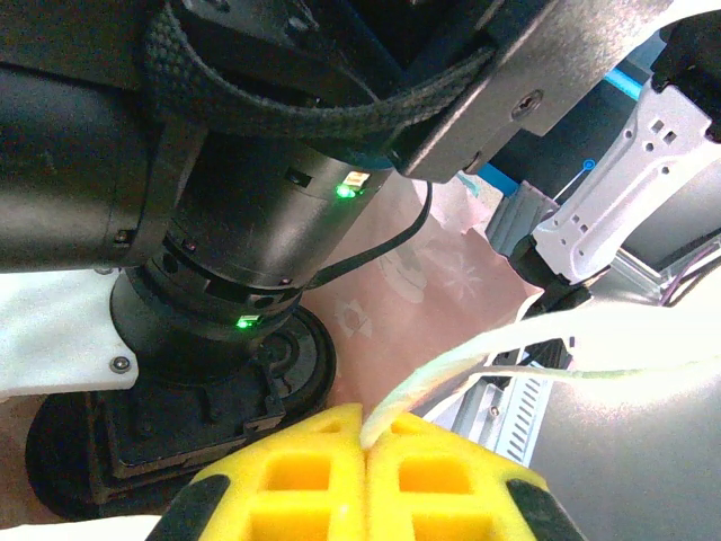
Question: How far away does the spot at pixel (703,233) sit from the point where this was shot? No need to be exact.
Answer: 0.67 meters

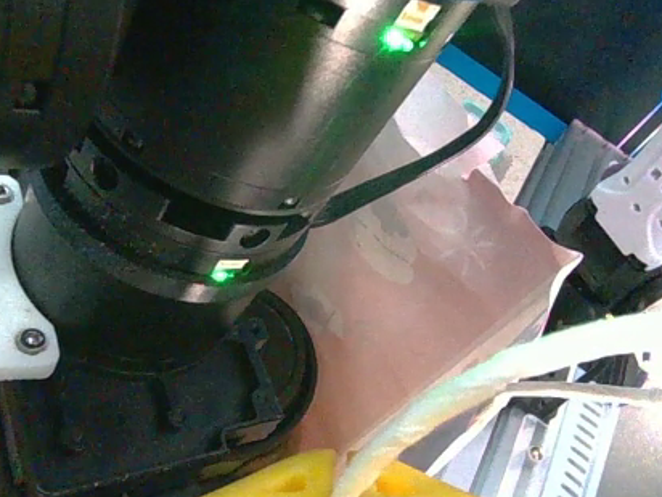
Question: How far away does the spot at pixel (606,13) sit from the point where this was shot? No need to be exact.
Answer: 0.67 meters

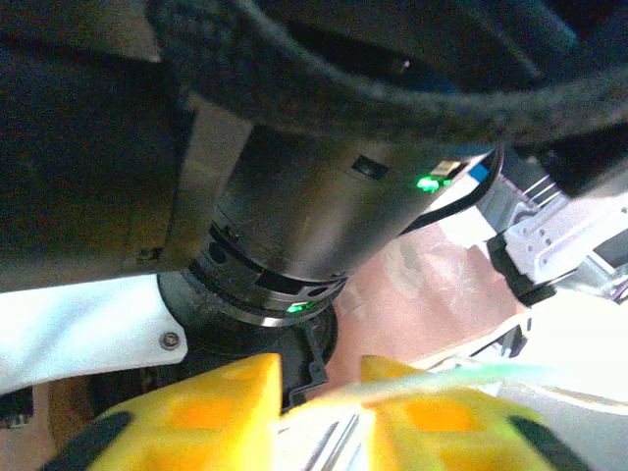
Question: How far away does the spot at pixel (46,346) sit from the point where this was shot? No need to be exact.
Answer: 0.11 meters

